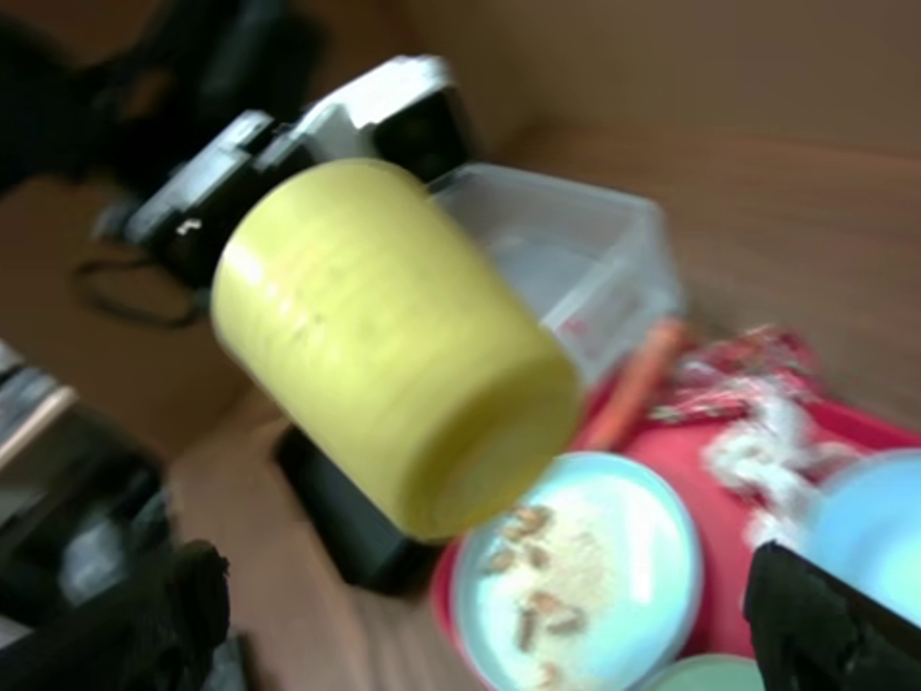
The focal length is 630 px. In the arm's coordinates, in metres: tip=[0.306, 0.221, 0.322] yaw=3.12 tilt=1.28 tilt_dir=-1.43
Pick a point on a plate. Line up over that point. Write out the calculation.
Plate: at (616, 501)
Where the gripper would land: below the image
Gap right in the image: about -0.068 m
Gap up in the image: about 0.210 m
Image right, in the arm's axes = (cos(yaw), sin(yaw)) = (cos(3.12), sin(3.12)) = (-1.000, 0.022)
Image up, in the arm's axes = (-sin(yaw), cos(yaw)) = (-0.022, -1.000)
Move = gap right * image right + gap up * image up = -0.068 * (-1.000, 0.022) + 0.210 * (-0.022, -1.000) = (0.063, -0.211) m
Goal = tip + move = (0.306, 0.221) + (0.063, -0.211) = (0.369, 0.010) m
Distance to move = sqrt(0.063^2 + (-0.211)^2) = 0.220 m
Lined up before the move (within 0.02 m)? 0.220 >= 0.02, so no
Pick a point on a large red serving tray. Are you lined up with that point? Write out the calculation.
Large red serving tray: at (664, 448)
Where the gripper would land: below the image
Gap right in the image: about -0.025 m
Gap up in the image: about 0.248 m
Image right, in the arm's axes = (cos(yaw), sin(yaw)) = (cos(3.12), sin(3.12)) = (-1.000, 0.022)
Image up, in the arm's axes = (-sin(yaw), cos(yaw)) = (-0.022, -1.000)
Move = gap right * image right + gap up * image up = -0.025 * (-1.000, 0.022) + 0.248 * (-0.022, -1.000) = (0.020, -0.249) m
Goal = tip + move = (0.306, 0.221) + (0.020, -0.249) = (0.326, -0.028) m
Distance to move = sqrt(0.020^2 + (-0.249)^2) = 0.250 m
Lined up (within 0.02 m)? 0.250 >= 0.02, so no
